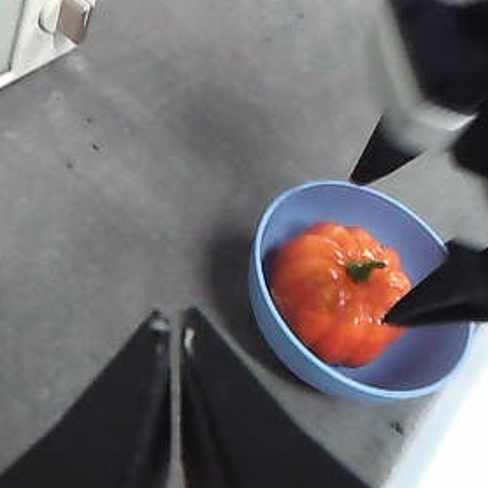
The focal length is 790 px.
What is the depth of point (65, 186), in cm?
49.9
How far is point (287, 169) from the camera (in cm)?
57.1
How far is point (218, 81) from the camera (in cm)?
60.4
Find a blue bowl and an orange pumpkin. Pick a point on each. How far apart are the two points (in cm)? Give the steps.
Blue bowl: pixel (427, 353), depth ≈ 46.5 cm
Orange pumpkin: pixel (336, 278), depth ≈ 45.3 cm
Gap in the image plane ≈ 7.2 cm
Depth gap = 46.5 - 45.3 = 1.2 cm
Distance = √(gap in the image plane² + depth gap²) = √(7.2² + 1.2²) = 7.3 cm
